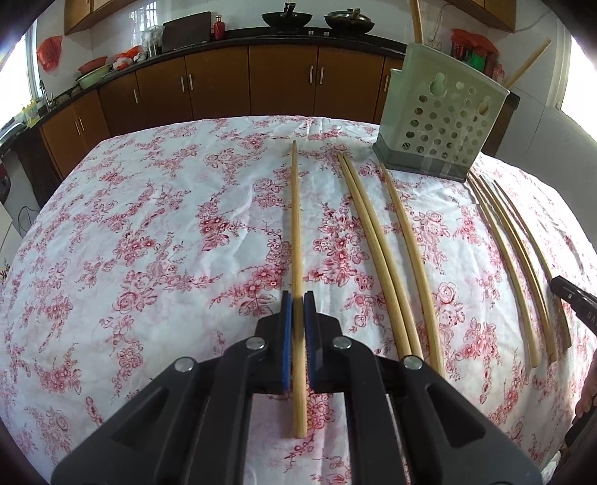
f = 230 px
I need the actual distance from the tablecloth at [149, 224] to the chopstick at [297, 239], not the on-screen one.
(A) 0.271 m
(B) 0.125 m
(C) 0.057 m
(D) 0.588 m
B

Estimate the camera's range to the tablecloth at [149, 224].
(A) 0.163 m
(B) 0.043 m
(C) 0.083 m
A

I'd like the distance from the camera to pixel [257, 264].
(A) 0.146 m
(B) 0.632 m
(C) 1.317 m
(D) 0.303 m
A

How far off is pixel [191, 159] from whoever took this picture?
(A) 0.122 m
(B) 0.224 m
B

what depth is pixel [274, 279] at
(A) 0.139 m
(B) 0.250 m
A

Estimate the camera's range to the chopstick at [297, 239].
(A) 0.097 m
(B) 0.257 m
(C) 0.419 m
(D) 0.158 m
D

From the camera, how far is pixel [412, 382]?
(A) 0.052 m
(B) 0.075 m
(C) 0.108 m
A

